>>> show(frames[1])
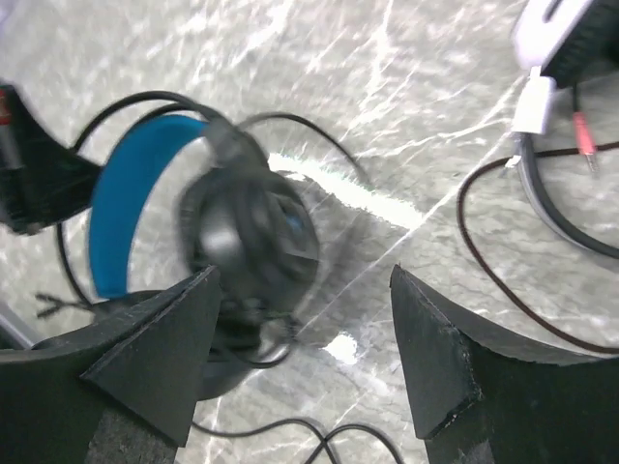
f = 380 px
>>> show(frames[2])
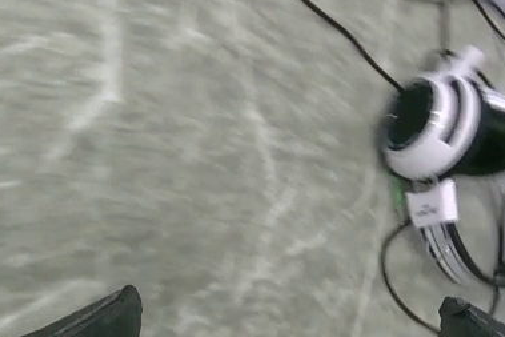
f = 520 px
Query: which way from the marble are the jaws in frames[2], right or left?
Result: Right
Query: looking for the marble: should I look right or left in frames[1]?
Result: Right
